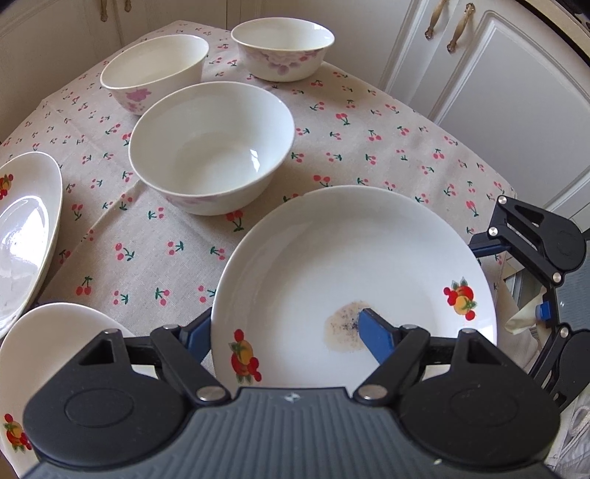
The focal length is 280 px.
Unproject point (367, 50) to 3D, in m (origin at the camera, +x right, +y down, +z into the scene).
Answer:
(0.193, -0.510, 0.557)

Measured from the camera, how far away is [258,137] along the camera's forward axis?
0.653 ft

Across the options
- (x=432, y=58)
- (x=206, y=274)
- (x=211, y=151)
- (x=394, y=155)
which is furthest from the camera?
(x=432, y=58)

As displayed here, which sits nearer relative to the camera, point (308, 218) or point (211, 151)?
point (308, 218)

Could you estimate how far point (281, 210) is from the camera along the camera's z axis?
0.511ft

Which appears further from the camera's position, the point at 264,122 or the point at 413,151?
the point at 413,151

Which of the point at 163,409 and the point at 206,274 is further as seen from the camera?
the point at 206,274

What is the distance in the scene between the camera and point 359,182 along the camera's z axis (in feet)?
0.72

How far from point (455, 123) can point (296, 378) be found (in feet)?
2.32

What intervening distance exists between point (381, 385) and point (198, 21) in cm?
93.8

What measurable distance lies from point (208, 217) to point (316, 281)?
90 millimetres

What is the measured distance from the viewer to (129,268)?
0.555 ft

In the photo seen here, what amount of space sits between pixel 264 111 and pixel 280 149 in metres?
0.04

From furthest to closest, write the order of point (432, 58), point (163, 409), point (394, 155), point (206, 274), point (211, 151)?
point (432, 58)
point (394, 155)
point (211, 151)
point (206, 274)
point (163, 409)

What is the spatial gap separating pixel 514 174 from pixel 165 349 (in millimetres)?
812

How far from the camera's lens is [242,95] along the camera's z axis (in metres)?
0.18

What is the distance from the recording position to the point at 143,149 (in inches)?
6.18

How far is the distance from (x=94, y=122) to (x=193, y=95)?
0.15 metres

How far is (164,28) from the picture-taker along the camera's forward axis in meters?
0.32

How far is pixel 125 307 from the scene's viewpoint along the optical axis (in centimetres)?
15.8

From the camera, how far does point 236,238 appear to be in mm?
188

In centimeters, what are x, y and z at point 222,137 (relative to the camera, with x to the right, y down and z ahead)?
(-5.7, -9.1, 20.9)

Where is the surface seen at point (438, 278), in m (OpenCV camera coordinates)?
(0.100, 0.021, 0.169)
